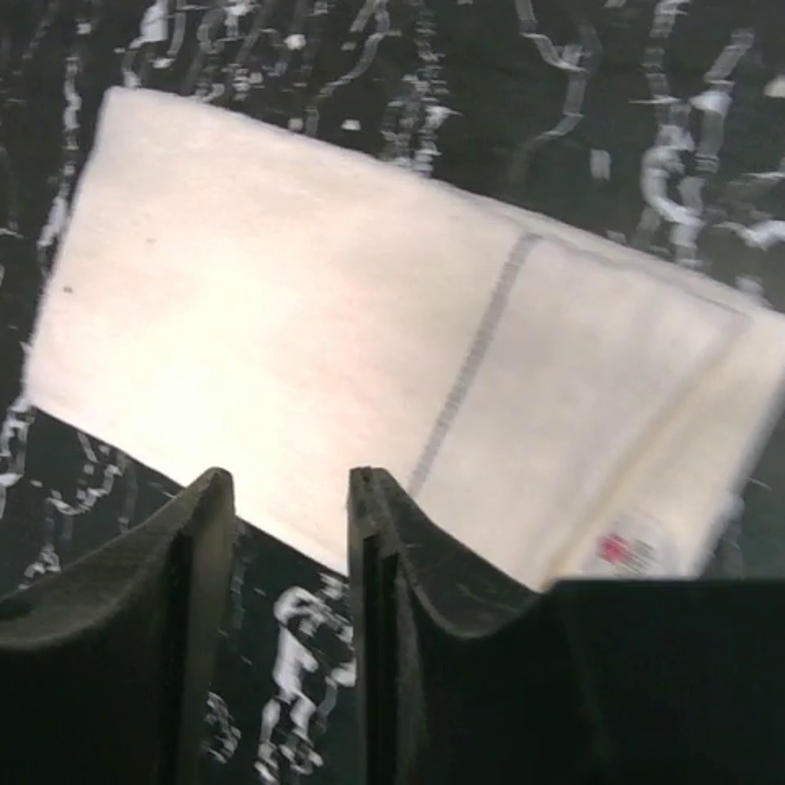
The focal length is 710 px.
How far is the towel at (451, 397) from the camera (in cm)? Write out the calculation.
Actual span ≈ 32.1 cm
Opposite edges: (56, 262), (737, 495)
Apparent span = √((737 − 56)² + (495 − 262)²) = 720 px
Distance from the camera = focal length × actual span ÷ apparent span = 710 × 32.1 ÷ 720 = 31.7 cm
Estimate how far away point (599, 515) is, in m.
0.26
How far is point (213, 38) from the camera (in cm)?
32.6
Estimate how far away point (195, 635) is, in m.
0.10
